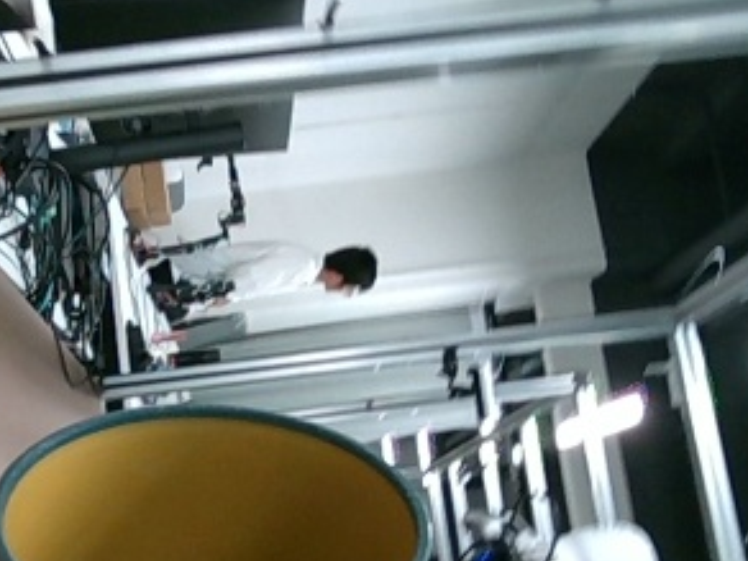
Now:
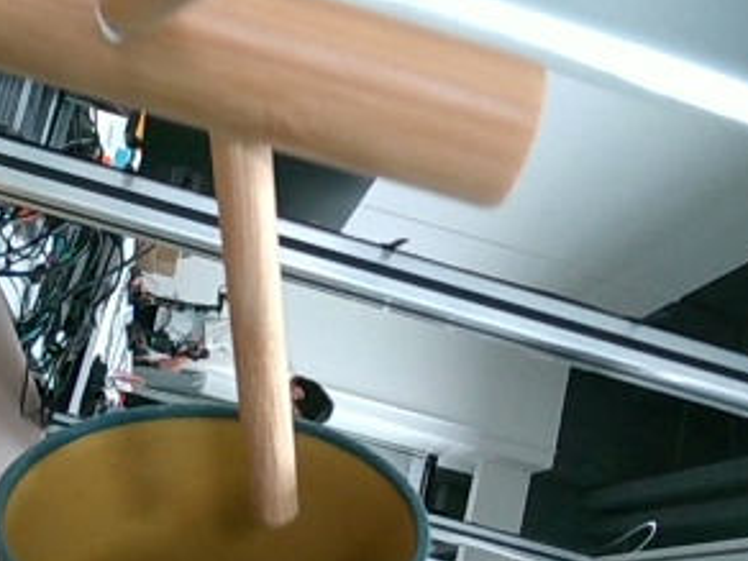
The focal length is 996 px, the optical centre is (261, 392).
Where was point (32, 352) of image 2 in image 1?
[54, 321]
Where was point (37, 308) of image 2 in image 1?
[40, 275]
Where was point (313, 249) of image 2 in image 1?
[258, 57]
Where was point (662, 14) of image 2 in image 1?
out of view
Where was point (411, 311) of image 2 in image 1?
[373, 78]
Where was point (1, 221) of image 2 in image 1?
out of view
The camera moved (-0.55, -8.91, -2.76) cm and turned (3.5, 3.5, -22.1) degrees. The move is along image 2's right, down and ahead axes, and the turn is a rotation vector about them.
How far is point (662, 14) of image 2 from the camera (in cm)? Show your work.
In image 1: out of view, so can't triangulate
Depth ≈ 301.7 cm
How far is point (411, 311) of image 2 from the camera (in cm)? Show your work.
In image 1: (373, 78)
Lens distortion: small
With the camera's turn undone = (373, 78) rotated by (-3.5, -3.5, 22.1) degrees = (408, 196)
Disparity in y = 196 - 311 = -115 px
Pixels from centre = 196 - 392 = -196 px
Depth = (focal length * move down - pixels from centre * move ahead) / disparity = (996 * (-8.91) - (-196) * (-2.76)) / (-115) = (-8874.36 - 540.96) / (-115) = -9415.32 / (-115) = 81.9 cm
